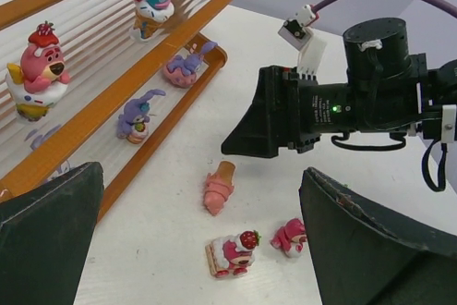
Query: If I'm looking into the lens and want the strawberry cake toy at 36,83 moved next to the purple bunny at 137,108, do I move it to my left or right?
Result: Left.
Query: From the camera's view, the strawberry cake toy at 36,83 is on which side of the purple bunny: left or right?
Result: Left.
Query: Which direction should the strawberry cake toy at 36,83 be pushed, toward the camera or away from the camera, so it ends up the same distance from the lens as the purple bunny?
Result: Away from the camera.
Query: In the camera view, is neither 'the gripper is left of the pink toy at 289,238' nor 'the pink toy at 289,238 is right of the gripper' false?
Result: Yes.
